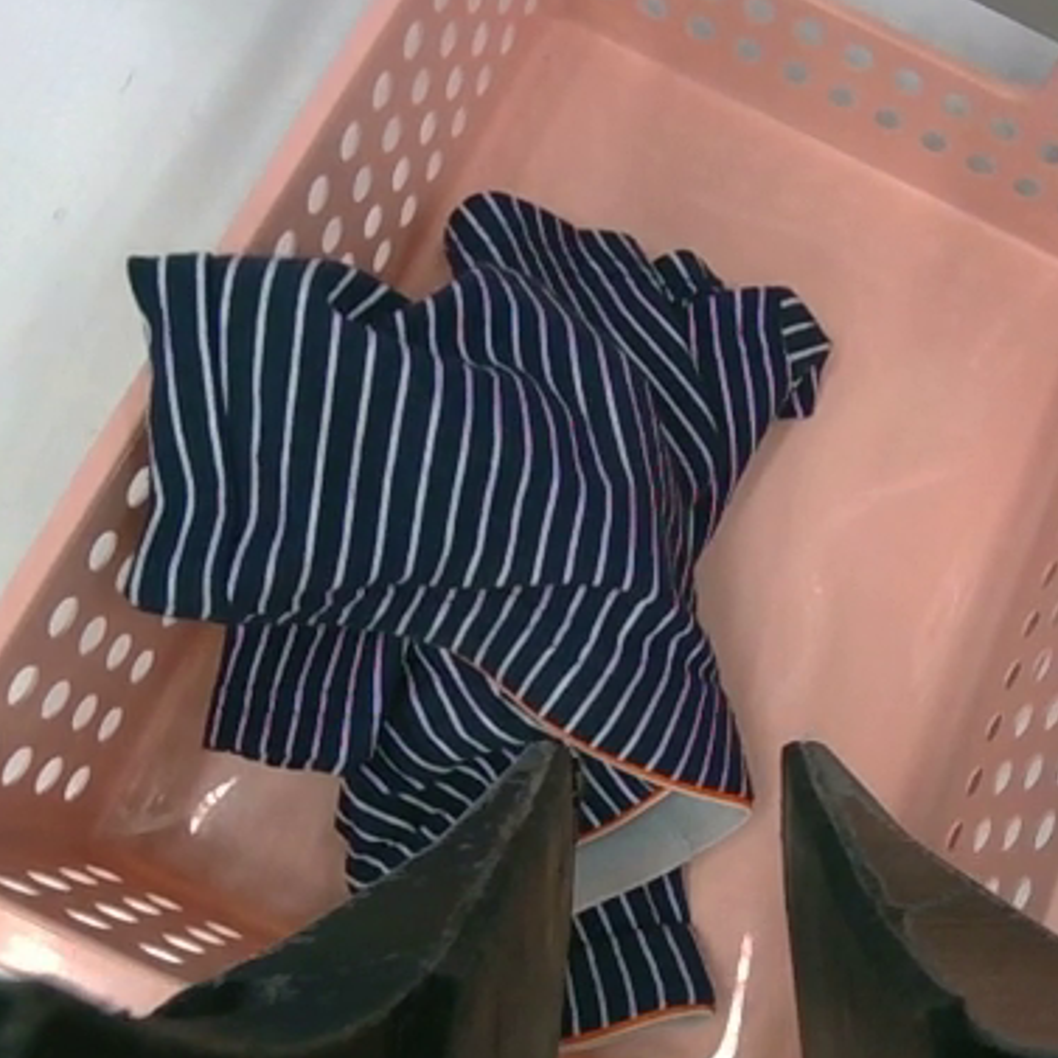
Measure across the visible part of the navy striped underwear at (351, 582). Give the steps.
Physical size ≈ 11.6 cm
Edge pixels: (140, 546), (707, 645)
Apparent size = √((707 - 140)² + (645 - 546)²) = 576 px
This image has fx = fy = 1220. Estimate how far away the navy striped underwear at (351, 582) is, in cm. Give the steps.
Depth = focal length · physical size / apparent size = 1220 · 11.6 / 576 = 24.6 cm
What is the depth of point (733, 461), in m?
0.312
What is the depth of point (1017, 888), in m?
0.257
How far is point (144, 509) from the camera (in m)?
0.246
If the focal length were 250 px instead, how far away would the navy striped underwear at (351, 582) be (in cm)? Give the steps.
Depth = focal length · physical size / apparent size = 250 · 11.6 / 576 = 5.0 cm
